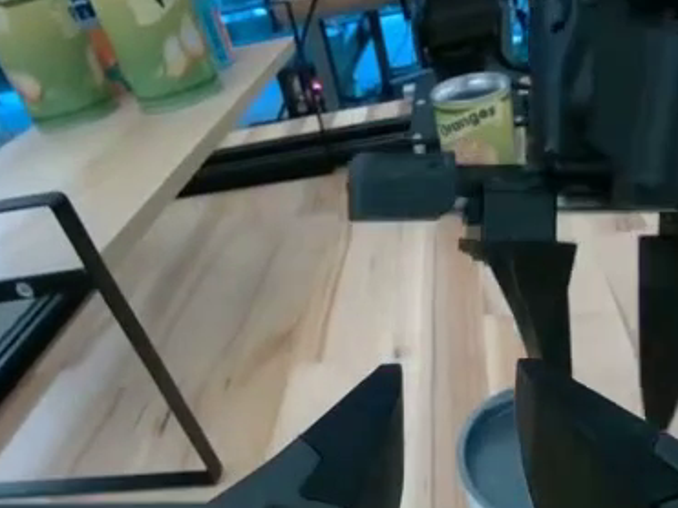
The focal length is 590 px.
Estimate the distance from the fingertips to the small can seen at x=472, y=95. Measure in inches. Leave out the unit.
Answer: 16.1
